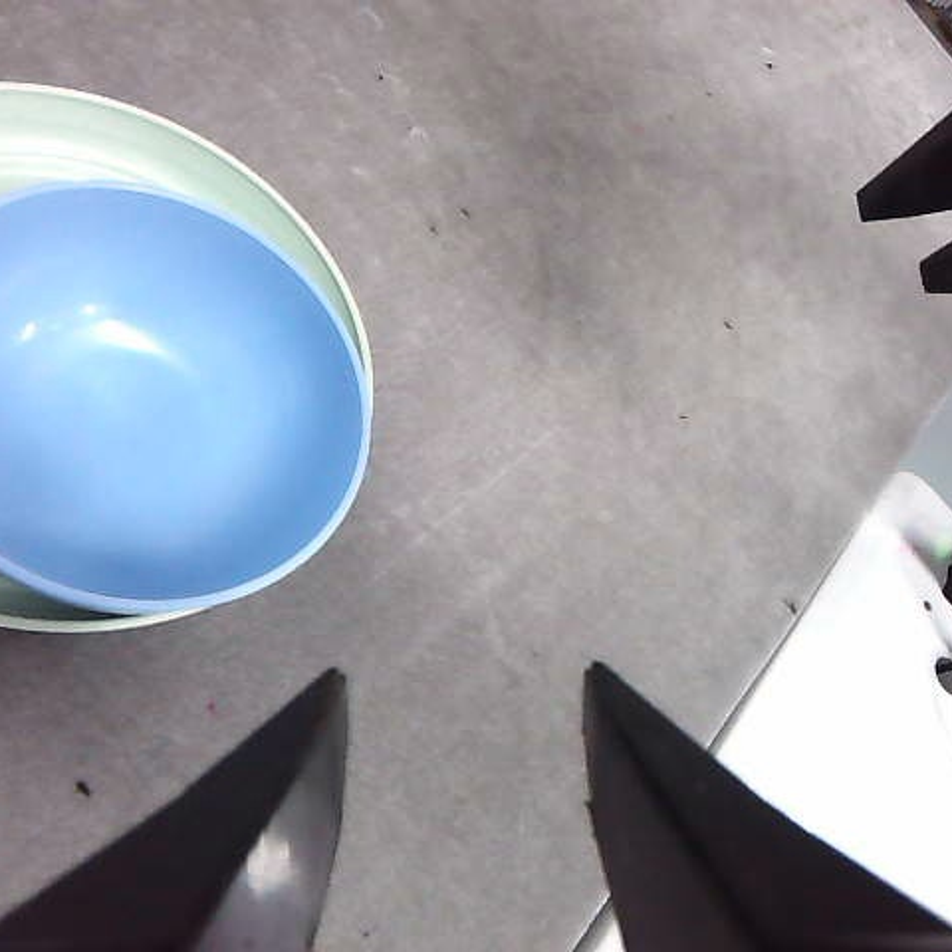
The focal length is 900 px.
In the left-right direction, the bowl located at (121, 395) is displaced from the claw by 11.9 centimetres left.
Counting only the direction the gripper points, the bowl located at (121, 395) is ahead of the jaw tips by 19.2 centimetres.
